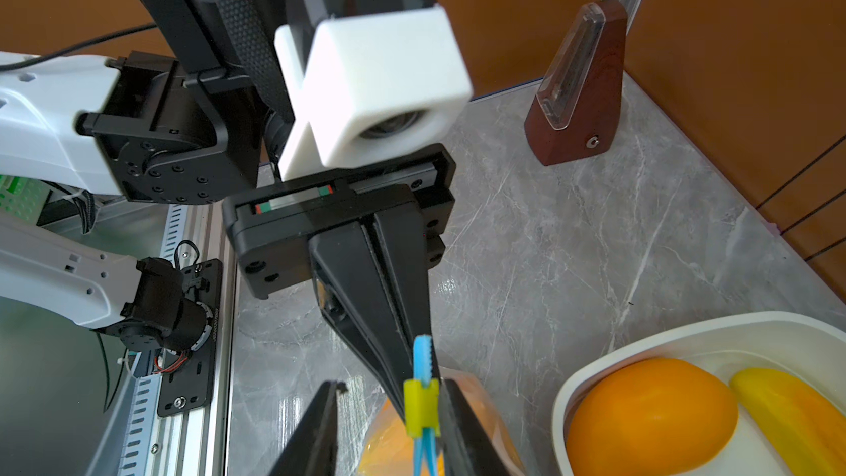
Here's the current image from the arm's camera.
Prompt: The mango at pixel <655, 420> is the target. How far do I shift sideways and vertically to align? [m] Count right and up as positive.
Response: [+0.237, -0.207]

